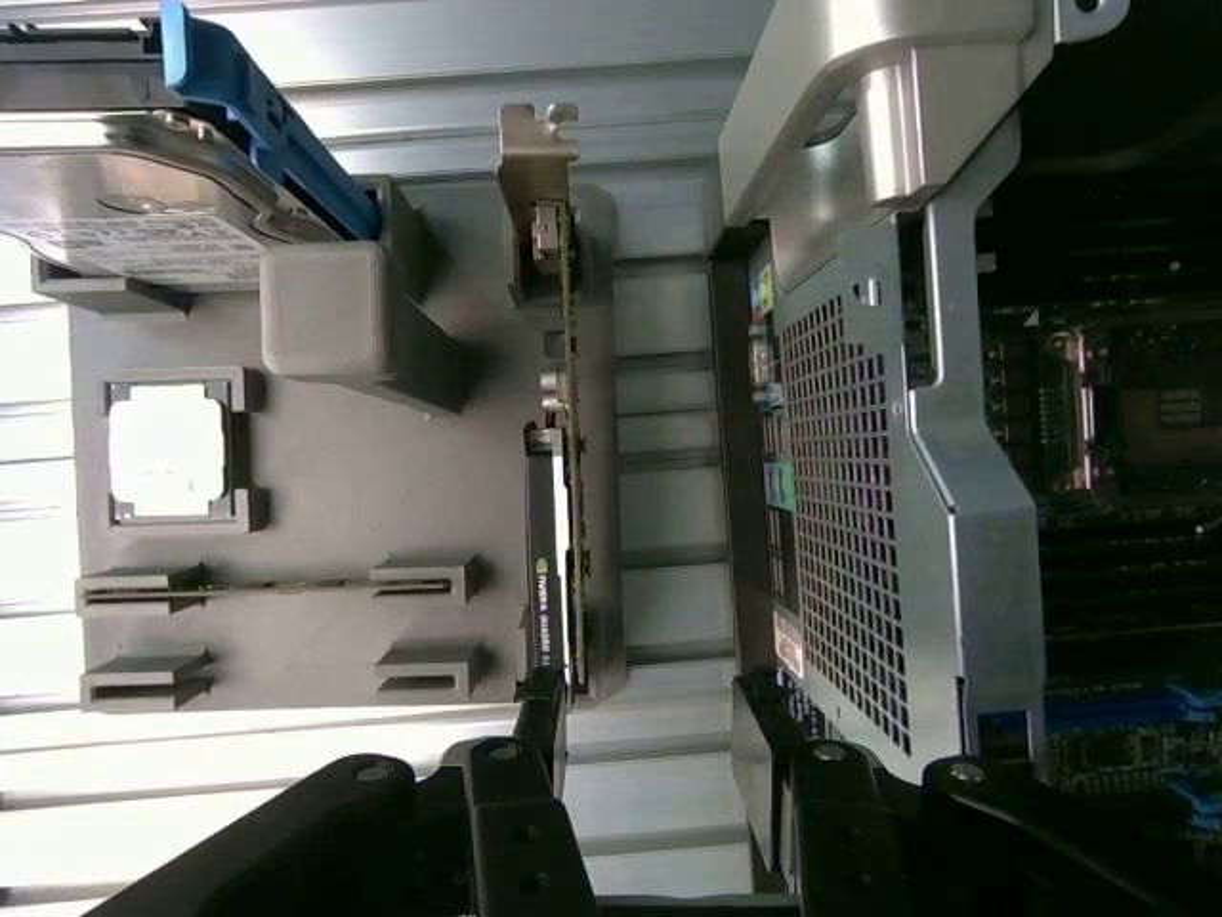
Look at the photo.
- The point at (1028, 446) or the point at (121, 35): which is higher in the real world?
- the point at (121, 35)
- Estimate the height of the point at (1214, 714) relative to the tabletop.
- around 3.2 cm
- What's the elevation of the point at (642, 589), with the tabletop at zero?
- around 0.0 cm
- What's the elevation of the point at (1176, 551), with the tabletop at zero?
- around 2.8 cm
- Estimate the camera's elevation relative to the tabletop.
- around 30.8 cm
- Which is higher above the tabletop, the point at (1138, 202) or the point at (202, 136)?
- the point at (202, 136)
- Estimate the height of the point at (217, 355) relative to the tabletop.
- around 0.0 cm
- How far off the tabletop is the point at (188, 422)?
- around 1.5 cm
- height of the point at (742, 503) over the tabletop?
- around 1.9 cm
